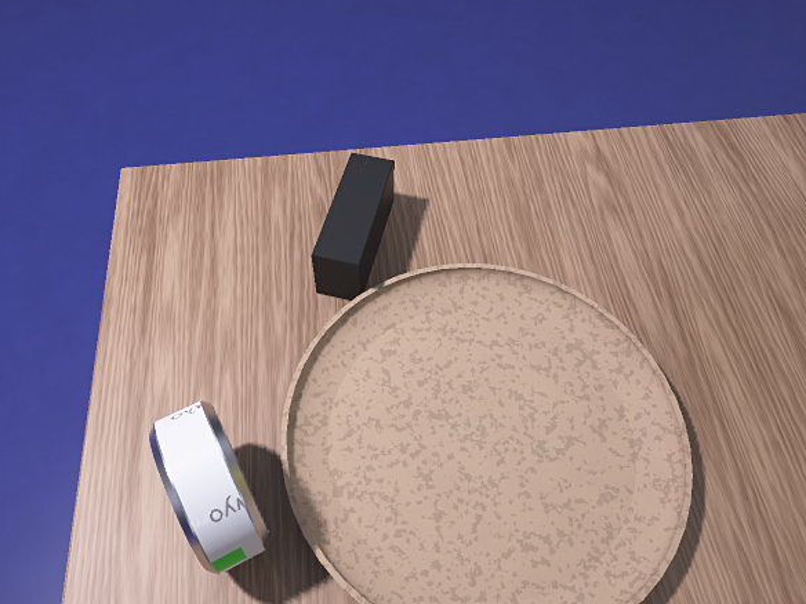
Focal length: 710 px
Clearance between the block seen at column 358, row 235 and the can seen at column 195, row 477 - 12 cm
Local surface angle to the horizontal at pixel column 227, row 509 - 40°
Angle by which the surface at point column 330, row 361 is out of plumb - 70°
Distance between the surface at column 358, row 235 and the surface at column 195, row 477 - 19 cm
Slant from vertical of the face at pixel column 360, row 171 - 90°
